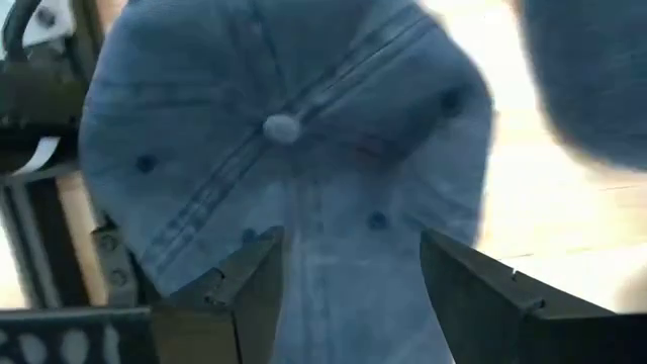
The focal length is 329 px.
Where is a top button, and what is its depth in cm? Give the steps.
Pixel: (280, 128)
Endpoints: (265, 120), (298, 136)
Size in the image = sqrt((298 - 265)**2 + (136 - 120)**2) = 37 px
Real size ~ 1.7 cm
Depth = focal length * real size / size in the image = 329 * 1.7 / 37 = 15.1 cm
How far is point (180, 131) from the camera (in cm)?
14.6
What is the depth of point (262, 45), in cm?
13.4
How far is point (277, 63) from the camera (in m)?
0.14
